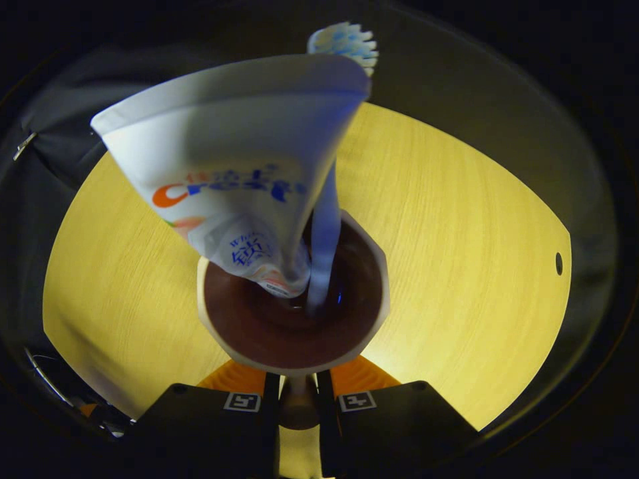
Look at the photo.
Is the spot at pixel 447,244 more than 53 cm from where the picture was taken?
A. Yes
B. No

B

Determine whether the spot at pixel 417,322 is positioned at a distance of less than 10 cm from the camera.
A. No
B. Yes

A

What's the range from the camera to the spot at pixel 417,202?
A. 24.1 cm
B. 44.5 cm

A

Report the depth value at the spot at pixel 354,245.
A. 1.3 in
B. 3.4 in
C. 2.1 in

B

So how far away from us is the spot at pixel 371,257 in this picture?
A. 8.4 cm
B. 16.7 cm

A

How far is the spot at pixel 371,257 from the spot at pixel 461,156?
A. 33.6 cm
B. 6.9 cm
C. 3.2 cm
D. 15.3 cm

A

